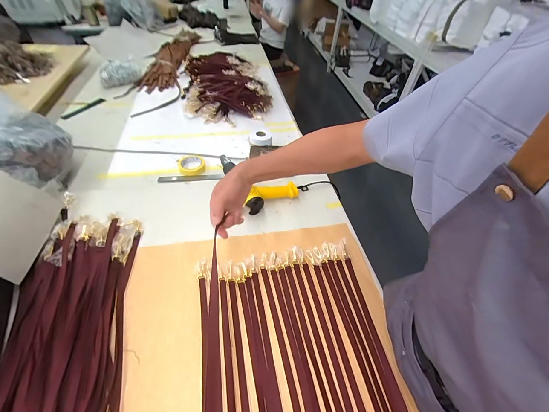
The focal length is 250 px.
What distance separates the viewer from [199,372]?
534mm

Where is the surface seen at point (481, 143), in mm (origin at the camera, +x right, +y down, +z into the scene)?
(177, -54, 215)

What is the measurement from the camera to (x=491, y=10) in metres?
1.618

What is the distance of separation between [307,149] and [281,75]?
2.451 metres

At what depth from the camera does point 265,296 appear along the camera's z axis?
656 mm

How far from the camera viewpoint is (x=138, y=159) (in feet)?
3.437

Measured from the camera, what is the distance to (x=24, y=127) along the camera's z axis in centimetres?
78.0

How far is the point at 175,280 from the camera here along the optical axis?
0.637 m

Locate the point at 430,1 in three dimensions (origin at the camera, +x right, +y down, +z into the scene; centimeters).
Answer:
(113.4, -148.0, 181.6)

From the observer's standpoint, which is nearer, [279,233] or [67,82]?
[279,233]

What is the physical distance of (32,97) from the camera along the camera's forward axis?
1182 mm

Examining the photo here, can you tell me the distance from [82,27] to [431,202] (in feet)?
9.211

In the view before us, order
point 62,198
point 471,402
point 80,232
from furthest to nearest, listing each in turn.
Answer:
1. point 62,198
2. point 80,232
3. point 471,402

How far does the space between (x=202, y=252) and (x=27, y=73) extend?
1.310m

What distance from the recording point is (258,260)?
2.253 ft

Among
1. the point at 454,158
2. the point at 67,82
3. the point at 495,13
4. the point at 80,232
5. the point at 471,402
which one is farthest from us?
the point at 495,13

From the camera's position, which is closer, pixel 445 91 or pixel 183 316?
pixel 445 91

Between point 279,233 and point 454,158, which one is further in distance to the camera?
point 279,233

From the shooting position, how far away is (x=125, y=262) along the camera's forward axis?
0.674 metres

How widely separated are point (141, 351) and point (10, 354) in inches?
9.93

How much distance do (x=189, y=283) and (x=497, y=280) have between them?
606 millimetres

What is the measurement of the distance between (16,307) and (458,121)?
2.904 ft

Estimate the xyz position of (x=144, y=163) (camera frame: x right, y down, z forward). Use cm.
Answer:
(-54.8, -17.7, 105.6)
